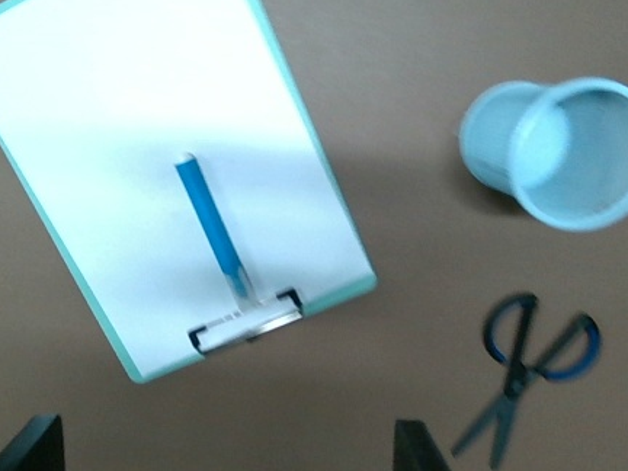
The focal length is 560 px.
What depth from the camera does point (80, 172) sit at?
41.7 cm

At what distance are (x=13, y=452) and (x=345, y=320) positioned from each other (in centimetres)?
35.5

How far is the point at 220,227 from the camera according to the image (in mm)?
426

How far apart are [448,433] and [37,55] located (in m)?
0.45

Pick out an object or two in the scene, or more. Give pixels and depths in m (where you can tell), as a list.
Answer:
- blue marker [212, 234]: 0.425 m
- mesh cup [561, 150]
- clipboard [93, 138]: 0.411 m

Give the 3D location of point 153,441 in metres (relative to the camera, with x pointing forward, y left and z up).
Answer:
(0.481, 0.140, -0.179)

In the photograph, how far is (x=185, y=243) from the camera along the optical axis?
0.44m

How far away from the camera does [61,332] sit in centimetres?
45.0

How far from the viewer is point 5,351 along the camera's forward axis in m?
0.45

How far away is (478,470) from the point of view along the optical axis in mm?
510

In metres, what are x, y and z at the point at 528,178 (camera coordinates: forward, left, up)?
(0.435, -0.160, 0.043)

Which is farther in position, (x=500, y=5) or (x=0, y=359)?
(x=0, y=359)

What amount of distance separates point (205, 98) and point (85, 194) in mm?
119

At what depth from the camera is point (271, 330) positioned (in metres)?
0.46

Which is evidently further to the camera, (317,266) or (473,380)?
(473,380)

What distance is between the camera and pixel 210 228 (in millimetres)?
424

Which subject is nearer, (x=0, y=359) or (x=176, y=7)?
(x=176, y=7)

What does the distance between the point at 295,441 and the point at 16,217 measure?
0.978ft
